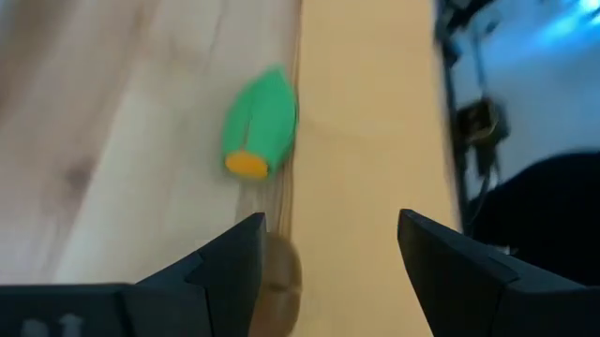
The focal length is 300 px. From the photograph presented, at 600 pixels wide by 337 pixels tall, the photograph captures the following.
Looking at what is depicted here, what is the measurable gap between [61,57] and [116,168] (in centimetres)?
8.0

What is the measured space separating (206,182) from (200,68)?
90 mm

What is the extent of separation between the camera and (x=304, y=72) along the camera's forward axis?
26.4cm

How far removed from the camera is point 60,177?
0.170 m

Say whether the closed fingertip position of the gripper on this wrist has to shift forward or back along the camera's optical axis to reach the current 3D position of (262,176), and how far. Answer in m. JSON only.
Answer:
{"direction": "forward", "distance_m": 0.091}

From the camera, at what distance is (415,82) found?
0.337m

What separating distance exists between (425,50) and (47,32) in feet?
1.176

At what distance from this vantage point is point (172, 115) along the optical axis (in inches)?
8.32

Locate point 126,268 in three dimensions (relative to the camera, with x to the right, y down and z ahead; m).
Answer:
(-0.101, 0.055, 0.171)

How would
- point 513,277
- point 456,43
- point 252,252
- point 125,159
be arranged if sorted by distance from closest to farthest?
point 513,277
point 252,252
point 125,159
point 456,43

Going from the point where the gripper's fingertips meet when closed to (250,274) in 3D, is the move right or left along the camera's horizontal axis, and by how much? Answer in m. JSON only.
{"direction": "left", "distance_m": 0.025}

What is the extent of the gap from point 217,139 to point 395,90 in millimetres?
195

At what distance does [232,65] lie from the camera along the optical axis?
0.246 meters

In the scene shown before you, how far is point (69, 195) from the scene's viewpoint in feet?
0.556

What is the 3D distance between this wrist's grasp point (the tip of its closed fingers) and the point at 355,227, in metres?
0.135

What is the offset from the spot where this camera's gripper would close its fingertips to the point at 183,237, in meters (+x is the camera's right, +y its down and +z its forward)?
(-0.085, 0.022, 0.081)

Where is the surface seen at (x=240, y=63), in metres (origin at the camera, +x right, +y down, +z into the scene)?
(-0.052, -0.090, 0.251)

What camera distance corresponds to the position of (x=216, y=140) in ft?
0.723

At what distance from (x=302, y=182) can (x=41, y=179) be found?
0.157 meters

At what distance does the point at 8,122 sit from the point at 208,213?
0.394 ft

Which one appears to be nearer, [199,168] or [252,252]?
[252,252]

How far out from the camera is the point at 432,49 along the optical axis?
372mm

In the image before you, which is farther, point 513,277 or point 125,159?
point 125,159

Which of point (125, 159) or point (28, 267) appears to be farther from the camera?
point (125, 159)

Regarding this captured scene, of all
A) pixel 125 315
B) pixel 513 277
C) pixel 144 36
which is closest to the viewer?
pixel 125 315

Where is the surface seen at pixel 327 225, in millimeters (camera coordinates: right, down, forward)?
(18, 40, 227)

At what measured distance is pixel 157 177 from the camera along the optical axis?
0.194 meters
